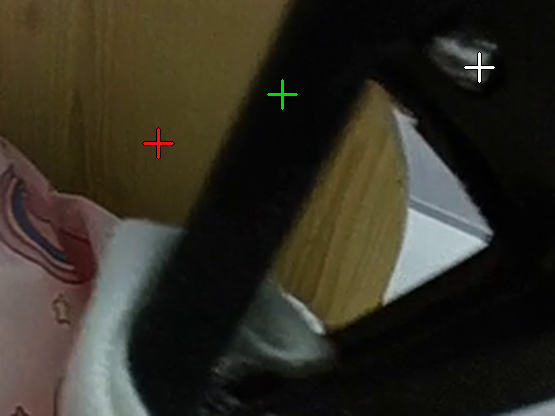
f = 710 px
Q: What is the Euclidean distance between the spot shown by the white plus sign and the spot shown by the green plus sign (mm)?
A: 19
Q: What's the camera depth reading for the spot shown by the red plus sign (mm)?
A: 240
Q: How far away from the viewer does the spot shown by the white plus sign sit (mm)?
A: 66
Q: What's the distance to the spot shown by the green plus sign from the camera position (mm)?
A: 68
